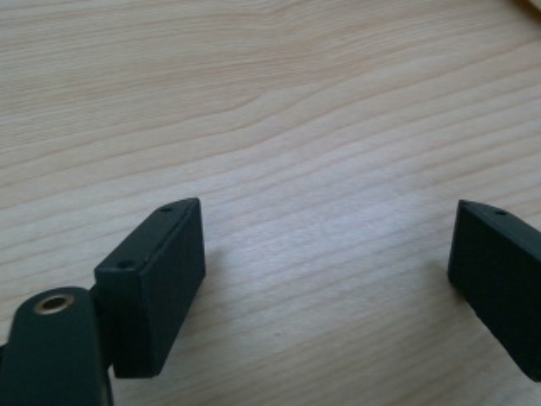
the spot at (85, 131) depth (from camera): 5.2 inches
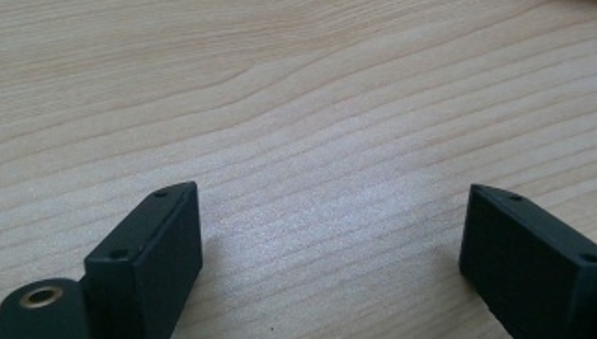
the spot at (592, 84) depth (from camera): 5.4 inches
